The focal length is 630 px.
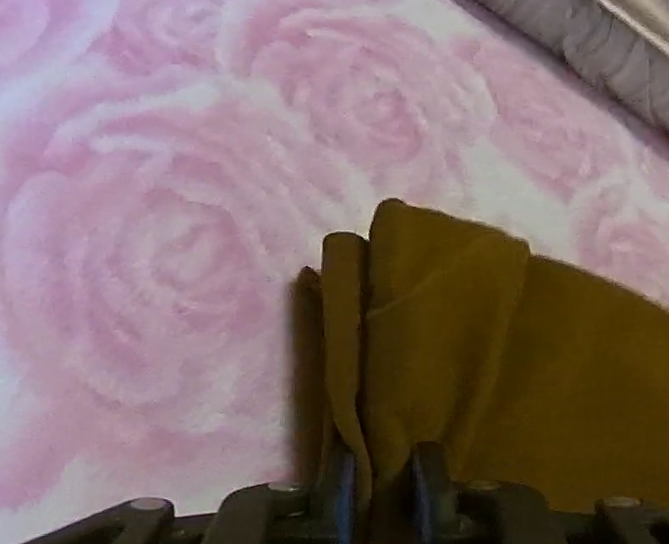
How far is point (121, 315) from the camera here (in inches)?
6.87

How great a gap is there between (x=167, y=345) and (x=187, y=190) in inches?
2.26

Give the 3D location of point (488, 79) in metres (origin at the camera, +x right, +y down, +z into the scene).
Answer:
(0.088, -0.112, 0.349)

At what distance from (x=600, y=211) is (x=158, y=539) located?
1.079 feet

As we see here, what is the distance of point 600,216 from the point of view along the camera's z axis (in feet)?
1.133

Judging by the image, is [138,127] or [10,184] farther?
[138,127]

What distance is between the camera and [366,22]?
1.029 ft

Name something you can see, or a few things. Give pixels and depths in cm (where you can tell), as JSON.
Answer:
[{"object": "folded brown cloth", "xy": [571, 361]}, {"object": "pink rose blanket", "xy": [63, 192], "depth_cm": 18.4}]

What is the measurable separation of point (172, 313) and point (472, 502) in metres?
0.111

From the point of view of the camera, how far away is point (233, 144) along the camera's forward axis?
22.9cm

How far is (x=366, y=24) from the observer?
31.3cm

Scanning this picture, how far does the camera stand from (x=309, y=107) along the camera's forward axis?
259mm

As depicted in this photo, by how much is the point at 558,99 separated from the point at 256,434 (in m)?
0.312

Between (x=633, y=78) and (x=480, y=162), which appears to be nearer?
(x=480, y=162)

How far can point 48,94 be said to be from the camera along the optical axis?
19.8cm

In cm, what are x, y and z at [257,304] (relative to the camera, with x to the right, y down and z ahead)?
(-2.4, 1.0, 20.0)

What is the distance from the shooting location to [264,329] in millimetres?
196

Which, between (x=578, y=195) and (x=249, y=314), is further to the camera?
(x=578, y=195)
